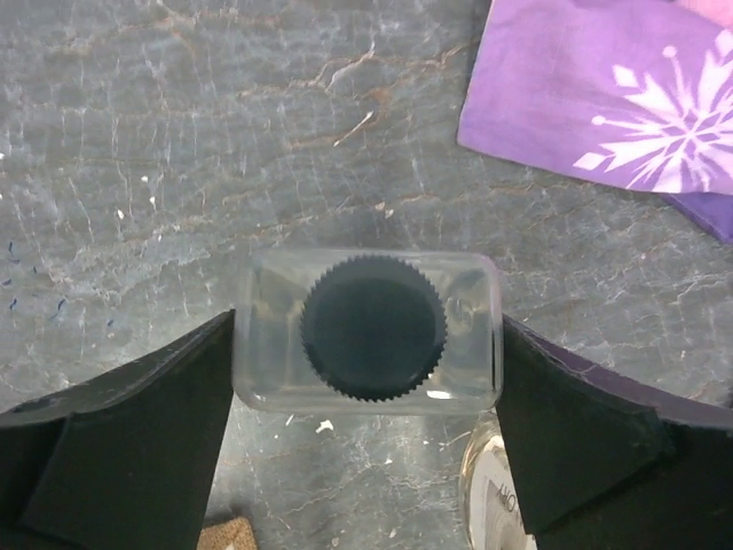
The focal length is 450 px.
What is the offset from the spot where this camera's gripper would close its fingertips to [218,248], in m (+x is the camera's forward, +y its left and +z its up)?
(0.130, 0.091, 0.035)

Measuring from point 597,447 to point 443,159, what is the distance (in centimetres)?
23.9

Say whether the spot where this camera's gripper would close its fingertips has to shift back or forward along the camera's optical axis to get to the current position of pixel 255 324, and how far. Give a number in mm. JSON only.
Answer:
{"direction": "back", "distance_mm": 25}

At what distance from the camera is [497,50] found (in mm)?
279

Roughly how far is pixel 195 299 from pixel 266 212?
70mm

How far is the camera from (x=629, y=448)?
68mm

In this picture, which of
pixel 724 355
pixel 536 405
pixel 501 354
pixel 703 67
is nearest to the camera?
pixel 536 405

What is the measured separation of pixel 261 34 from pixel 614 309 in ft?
0.964

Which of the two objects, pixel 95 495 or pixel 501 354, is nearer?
pixel 95 495

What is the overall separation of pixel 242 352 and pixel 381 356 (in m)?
0.042

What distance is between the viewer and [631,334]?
0.298 metres

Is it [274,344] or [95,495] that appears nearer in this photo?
[95,495]

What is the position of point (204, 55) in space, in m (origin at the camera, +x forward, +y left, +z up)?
(0.283, 0.103, 0.141)

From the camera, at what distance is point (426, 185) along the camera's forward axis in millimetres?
291

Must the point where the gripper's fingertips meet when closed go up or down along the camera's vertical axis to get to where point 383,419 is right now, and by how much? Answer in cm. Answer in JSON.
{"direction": "down", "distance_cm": 7.4}

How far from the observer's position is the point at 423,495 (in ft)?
0.930

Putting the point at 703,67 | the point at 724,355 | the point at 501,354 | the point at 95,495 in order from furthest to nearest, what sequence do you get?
the point at 724,355 → the point at 703,67 → the point at 501,354 → the point at 95,495

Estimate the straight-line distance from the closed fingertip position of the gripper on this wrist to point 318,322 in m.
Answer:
0.043

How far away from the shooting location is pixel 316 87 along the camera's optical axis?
287 mm

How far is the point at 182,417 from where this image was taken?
103 mm

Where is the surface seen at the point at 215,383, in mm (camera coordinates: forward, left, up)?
(125, 42, -30)

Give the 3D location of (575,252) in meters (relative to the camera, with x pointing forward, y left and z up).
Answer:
(0.297, -0.140, 0.016)

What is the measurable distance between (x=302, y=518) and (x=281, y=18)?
318 mm

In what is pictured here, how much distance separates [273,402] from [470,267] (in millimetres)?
67

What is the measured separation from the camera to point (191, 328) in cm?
27.6

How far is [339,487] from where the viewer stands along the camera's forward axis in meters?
0.280

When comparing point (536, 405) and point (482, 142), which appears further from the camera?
point (482, 142)
